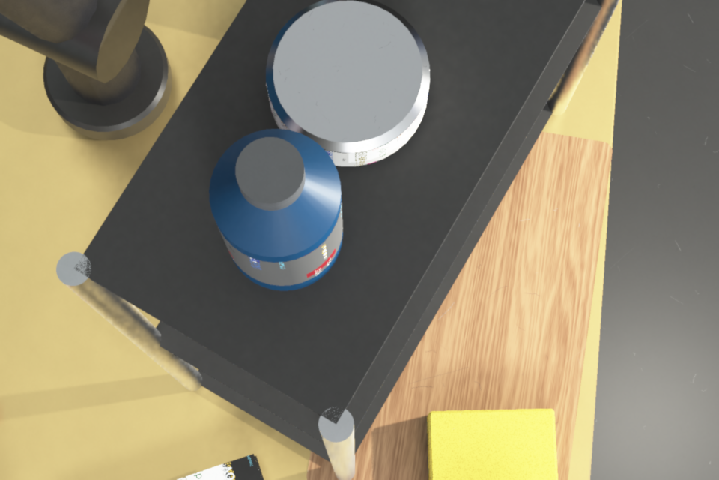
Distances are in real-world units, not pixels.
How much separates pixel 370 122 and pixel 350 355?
0.12m

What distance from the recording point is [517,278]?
122.9 cm

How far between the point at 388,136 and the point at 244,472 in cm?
55.7

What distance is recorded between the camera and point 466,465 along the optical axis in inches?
45.58

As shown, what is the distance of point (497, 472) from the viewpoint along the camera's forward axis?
1156mm

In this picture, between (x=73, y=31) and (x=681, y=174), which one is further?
(x=681, y=174)

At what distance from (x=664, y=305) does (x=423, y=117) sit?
139.0 centimetres

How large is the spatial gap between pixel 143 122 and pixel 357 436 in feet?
1.15

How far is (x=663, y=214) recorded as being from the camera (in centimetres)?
205.8

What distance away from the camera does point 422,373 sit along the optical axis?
121.1 cm

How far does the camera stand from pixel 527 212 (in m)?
1.24

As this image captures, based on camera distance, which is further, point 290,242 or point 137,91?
point 137,91

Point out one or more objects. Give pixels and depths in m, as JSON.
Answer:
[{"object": "bottle", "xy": [278, 208], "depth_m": 0.586}]

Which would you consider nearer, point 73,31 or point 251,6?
point 251,6

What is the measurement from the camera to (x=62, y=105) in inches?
48.37

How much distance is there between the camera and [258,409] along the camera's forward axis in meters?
1.20

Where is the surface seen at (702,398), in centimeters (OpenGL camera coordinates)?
(51.5, -23.7, -199.7)

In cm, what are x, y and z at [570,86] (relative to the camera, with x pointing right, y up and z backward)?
(18.7, 13.6, -118.2)
